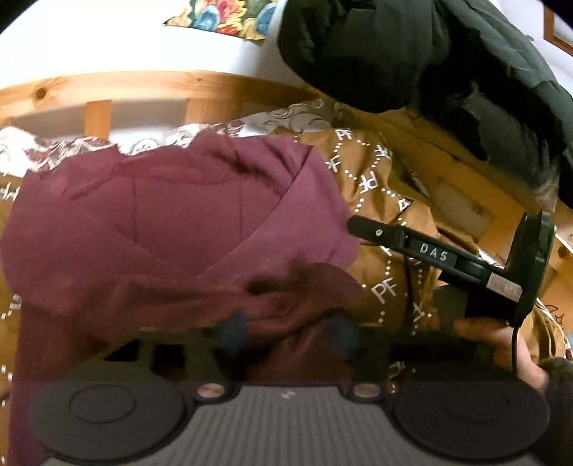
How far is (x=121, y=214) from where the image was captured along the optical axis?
23.7 centimetres

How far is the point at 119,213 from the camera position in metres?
0.236

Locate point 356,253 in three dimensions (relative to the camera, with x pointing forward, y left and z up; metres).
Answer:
(0.306, -0.079, -0.007)

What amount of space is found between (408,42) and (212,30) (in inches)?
14.84

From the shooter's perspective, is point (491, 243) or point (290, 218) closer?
point (290, 218)

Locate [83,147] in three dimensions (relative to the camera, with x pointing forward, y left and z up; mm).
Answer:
(300, 323, 156)

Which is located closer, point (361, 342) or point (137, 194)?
point (361, 342)

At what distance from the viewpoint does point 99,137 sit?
332 mm

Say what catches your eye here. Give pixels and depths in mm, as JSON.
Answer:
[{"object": "wooden bed rail", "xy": [143, 86], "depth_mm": 332}, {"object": "black jacket", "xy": [412, 61], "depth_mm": 275}, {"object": "maroon garment", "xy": [172, 222], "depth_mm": 261}]

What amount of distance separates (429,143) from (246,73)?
0.423m

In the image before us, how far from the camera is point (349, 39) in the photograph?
0.256m

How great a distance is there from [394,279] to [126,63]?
557 mm

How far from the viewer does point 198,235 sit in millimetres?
265

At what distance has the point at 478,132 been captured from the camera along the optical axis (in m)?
0.333

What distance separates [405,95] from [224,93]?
32.8 cm

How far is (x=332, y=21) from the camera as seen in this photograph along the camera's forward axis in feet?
0.801

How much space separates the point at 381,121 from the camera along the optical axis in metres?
0.530

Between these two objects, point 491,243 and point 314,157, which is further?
point 491,243
